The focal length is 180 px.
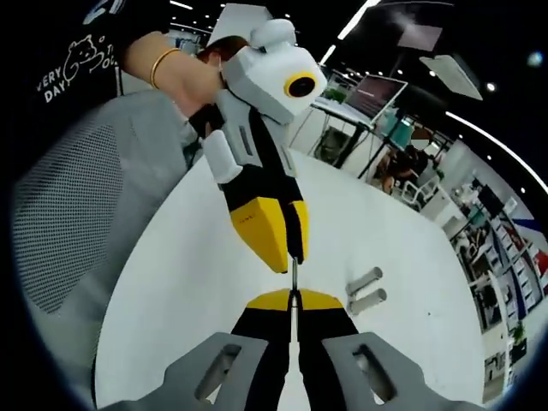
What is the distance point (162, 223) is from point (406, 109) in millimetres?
2051

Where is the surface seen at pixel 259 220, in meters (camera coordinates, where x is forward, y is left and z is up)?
(0.105, 0.015, -0.006)

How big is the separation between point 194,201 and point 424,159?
238.9 centimetres

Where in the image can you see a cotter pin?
(294, 275)

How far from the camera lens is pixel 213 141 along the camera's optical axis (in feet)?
0.326

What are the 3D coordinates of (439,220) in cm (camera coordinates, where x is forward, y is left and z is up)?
(245.2, -284.2, -20.5)

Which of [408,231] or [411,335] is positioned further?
[408,231]

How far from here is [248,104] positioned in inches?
4.79

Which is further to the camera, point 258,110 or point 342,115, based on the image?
point 342,115

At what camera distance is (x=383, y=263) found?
0.344m

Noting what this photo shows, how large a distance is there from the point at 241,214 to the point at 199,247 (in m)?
0.149

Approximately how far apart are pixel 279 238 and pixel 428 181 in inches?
100.41

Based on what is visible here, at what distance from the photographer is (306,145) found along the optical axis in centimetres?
194.8

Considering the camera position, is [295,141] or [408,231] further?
[295,141]

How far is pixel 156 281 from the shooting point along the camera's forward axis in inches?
6.33

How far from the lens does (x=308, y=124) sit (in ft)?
5.919

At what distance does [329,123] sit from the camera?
179.8 centimetres

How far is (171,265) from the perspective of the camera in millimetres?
184
